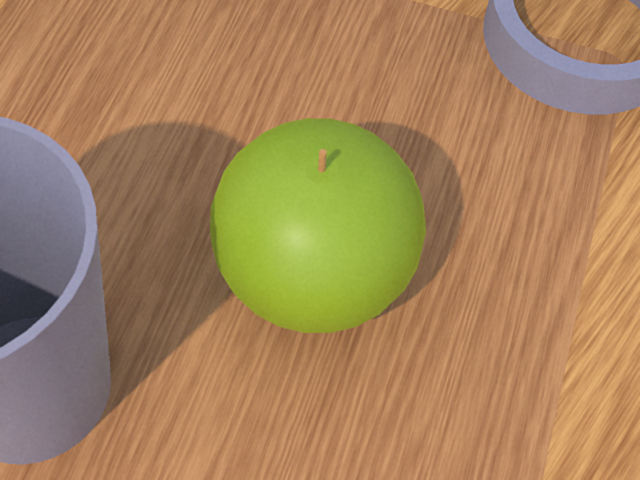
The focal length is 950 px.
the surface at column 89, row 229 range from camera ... 26.4 centimetres
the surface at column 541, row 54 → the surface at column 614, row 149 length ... 5.4 centimetres
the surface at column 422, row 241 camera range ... 34.5 centimetres
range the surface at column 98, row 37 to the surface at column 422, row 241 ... 19.9 centimetres
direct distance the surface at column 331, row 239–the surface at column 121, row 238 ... 11.4 centimetres
